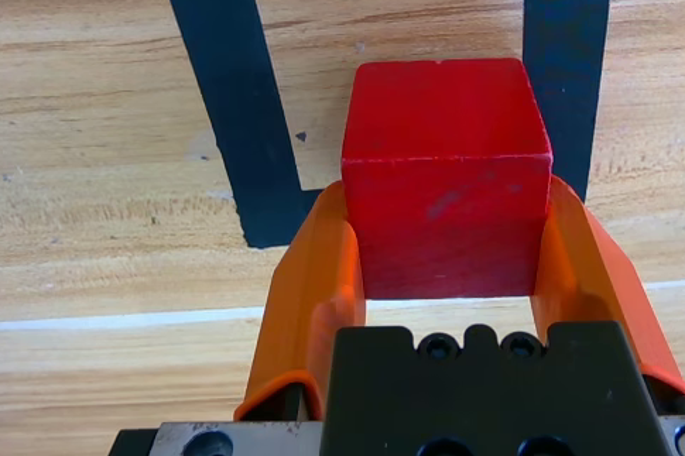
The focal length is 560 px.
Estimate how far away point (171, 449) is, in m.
0.07
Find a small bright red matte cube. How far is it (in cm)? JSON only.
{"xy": [445, 161], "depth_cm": 10.3}
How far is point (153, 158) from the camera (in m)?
0.15
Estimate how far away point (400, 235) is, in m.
0.11
